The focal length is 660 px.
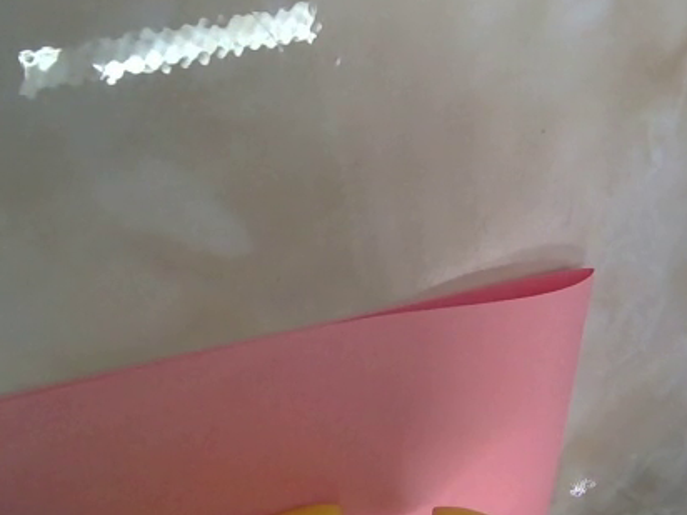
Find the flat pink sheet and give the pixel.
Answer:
[274, 425]

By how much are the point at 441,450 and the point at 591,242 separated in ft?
0.138

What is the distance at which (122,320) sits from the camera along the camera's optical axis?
0.065m

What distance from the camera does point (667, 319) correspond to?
0.428ft

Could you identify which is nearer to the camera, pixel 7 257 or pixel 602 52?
pixel 7 257

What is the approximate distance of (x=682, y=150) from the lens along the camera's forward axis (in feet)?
0.378

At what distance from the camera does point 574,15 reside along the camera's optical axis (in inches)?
3.51

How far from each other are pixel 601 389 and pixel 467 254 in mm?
52

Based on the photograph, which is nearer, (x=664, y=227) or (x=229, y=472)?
(x=229, y=472)

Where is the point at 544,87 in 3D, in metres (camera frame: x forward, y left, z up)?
(0.090, -0.028, 0.023)

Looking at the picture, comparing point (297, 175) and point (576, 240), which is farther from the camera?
point (576, 240)

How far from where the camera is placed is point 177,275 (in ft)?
0.219

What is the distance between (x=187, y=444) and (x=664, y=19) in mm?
93

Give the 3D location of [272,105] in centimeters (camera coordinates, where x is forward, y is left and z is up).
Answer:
(6.8, 0.7, 1.5)

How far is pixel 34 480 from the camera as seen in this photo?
64 millimetres

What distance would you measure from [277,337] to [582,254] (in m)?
0.057

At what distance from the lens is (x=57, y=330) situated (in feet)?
0.202

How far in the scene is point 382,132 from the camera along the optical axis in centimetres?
7.6
